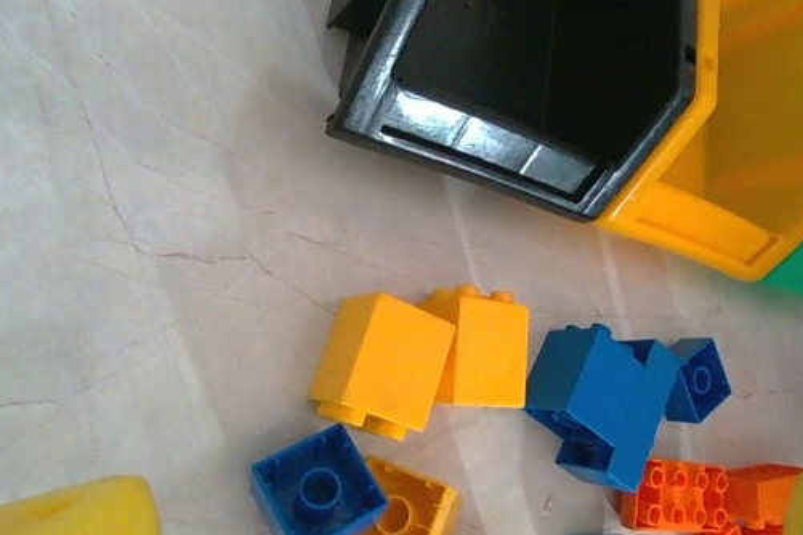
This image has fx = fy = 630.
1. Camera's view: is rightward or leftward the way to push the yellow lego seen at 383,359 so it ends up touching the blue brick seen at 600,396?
Rightward.
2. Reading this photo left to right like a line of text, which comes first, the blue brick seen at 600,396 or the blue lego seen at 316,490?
The blue lego.
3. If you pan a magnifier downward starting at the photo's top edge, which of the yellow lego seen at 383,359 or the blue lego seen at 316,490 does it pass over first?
The yellow lego.
